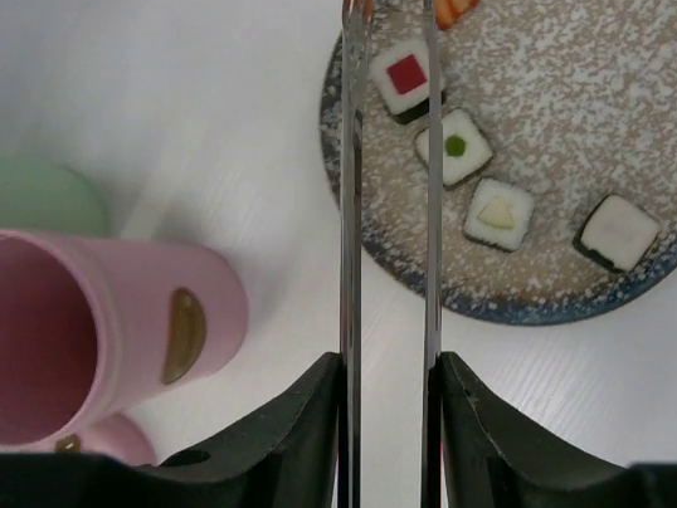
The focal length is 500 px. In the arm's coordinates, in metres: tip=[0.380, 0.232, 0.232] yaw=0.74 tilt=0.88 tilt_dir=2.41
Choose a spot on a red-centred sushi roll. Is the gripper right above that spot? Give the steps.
Red-centred sushi roll: at (398, 69)
Spot straight below the gripper: (425, 323)
Error right in the image ≈ -0.017 m
Error up in the image ≈ 0.166 m
Image right, in the arm's axes = (cos(yaw), sin(yaw)) = (cos(0.74), sin(0.74)) = (0.738, 0.674)
Image up, in the arm's axes = (-sin(yaw), cos(yaw)) = (-0.674, 0.738)
Move = error right × image right + error up × image up = -0.017 × (0.738, 0.674) + 0.166 × (-0.674, 0.738) = (-0.124, 0.111) m
Goal = tip + move = (0.380, 0.232) + (-0.124, 0.111) = (0.256, 0.343) m
Length of the move = √((-0.124)² + 0.111²) = 0.166 m
Lined up (within 0.02 m)? 0.166 ≥ 0.02, so no
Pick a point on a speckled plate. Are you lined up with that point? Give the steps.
Speckled plate: at (599, 92)
Spot straight below the gripper: (425, 323)
Error right in the image ≈ 0.116 m
Error up in the image ≈ 0.157 m
Image right, in the arm's axes = (cos(yaw), sin(yaw)) = (cos(0.74), sin(0.74)) = (0.738, 0.674)
Image up, in the arm's axes = (-sin(yaw), cos(yaw)) = (-0.674, 0.738)
Move = error right × image right + error up × image up = 0.116 × (0.738, 0.674) + 0.157 × (-0.674, 0.738) = (-0.020, 0.194) m
Goal = tip + move = (0.380, 0.232) + (-0.020, 0.194) = (0.360, 0.426) m
Length of the move = √((-0.020)² + 0.194²) = 0.195 m
Lined up (within 0.02 m)? 0.195 ≥ 0.02, so no
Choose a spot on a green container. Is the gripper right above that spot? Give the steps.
Green container: at (43, 195)
Spot straight below the gripper: (425, 323)
Error right in the image ≈ -0.262 m
Error up in the image ≈ 0.086 m
Image right, in the arm's axes = (cos(yaw), sin(yaw)) = (cos(0.74), sin(0.74)) = (0.738, 0.674)
Image up, in the arm's axes = (-sin(yaw), cos(yaw)) = (-0.674, 0.738)
Move = error right × image right + error up × image up = -0.262 × (0.738, 0.674) + 0.086 × (-0.674, 0.738) = (-0.251, -0.113) m
Goal = tip + move = (0.380, 0.232) + (-0.251, -0.113) = (0.129, 0.119) m
Length of the move = √((-0.251)² + (-0.113)²) = 0.275 m
Lined up (within 0.02 m)? 0.275 ≥ 0.02, so no
